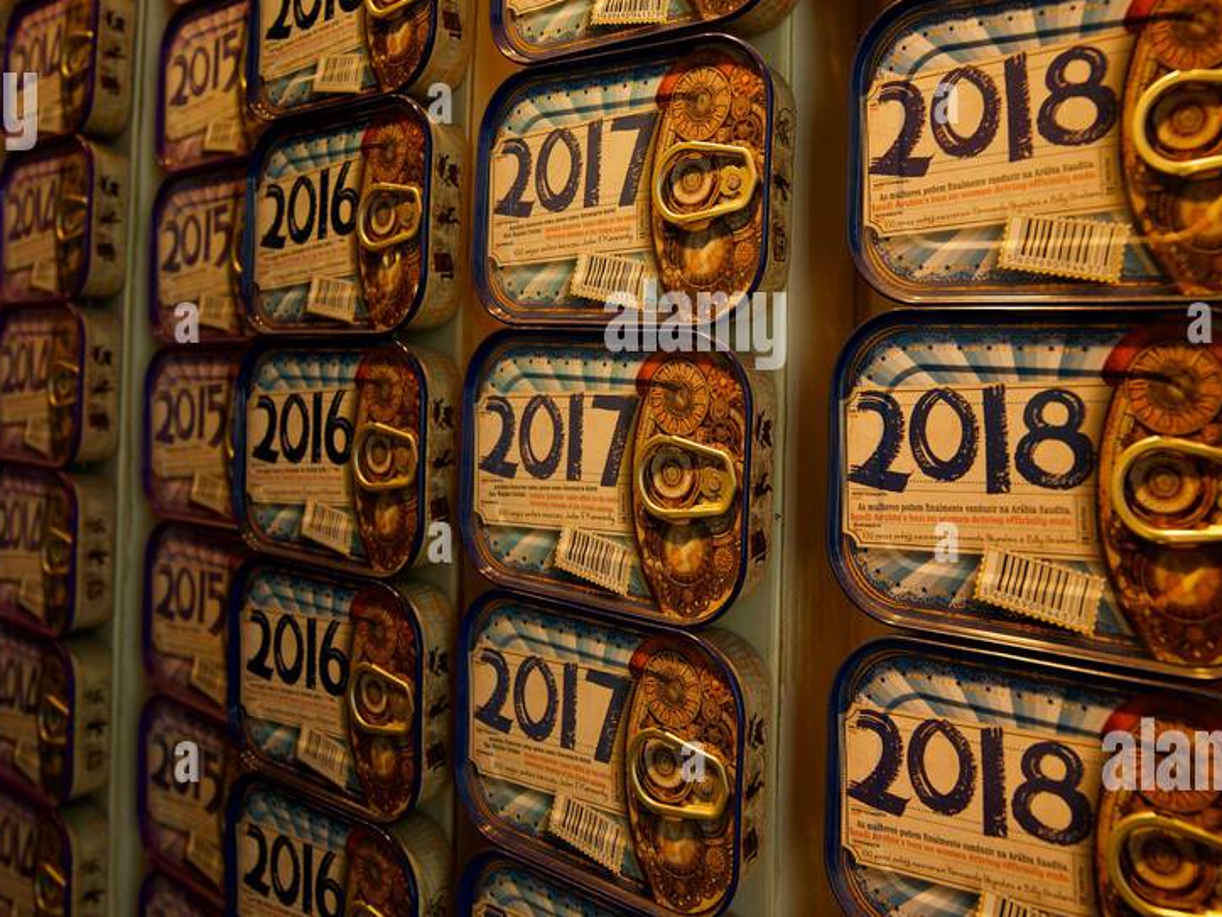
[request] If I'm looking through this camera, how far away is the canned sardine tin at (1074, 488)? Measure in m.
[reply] Around 0.257 m.
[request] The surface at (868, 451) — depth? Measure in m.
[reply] I'd say 0.283 m.
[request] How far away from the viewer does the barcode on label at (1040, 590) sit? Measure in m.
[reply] About 0.260 m.
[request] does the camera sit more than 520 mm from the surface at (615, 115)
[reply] no
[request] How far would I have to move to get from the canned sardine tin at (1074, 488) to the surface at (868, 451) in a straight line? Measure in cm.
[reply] Best guess: 4.6 cm.
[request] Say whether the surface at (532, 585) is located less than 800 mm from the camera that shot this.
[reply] yes
